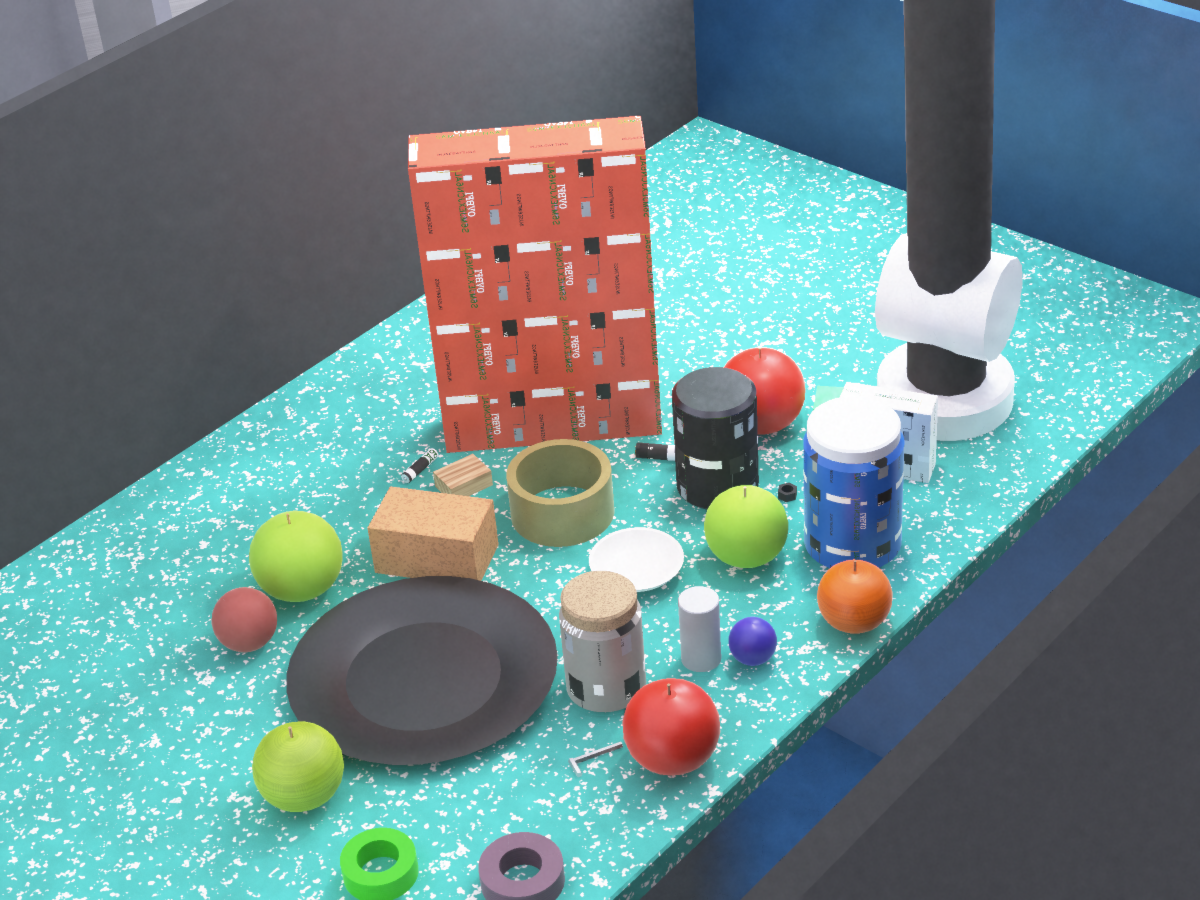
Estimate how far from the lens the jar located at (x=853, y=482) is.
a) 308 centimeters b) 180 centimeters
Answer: b)
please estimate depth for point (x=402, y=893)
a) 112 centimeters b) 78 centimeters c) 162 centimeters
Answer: c)
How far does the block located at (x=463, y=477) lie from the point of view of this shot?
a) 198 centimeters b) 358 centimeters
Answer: a)
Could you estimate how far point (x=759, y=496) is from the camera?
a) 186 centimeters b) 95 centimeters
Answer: a)
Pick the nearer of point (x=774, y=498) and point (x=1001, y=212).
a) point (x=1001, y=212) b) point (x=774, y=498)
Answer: b)
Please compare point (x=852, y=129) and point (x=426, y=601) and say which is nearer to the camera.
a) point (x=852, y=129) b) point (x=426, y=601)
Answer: b)
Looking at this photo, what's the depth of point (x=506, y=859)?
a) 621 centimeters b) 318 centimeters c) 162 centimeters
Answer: c)
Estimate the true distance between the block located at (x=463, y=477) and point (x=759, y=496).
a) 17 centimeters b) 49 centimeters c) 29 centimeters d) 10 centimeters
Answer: c)
